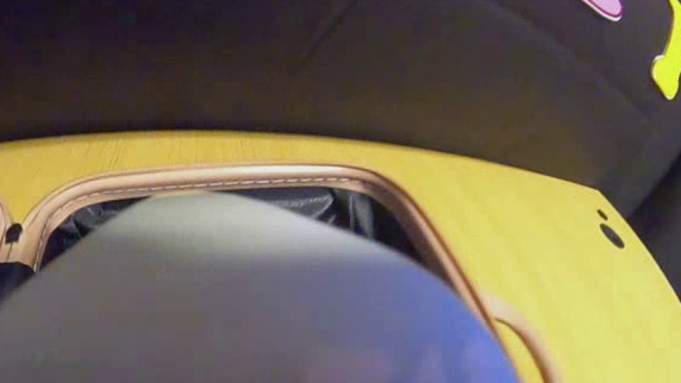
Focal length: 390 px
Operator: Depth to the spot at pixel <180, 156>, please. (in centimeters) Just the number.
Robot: 34.9
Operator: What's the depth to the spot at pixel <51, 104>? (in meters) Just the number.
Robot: 0.275
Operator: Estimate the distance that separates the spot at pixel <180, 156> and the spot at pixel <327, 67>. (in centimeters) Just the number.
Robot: 16.7
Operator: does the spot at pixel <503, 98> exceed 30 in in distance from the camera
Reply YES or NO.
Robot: NO
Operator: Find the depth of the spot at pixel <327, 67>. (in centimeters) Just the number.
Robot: 32.9
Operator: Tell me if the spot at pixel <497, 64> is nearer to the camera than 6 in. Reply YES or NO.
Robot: NO
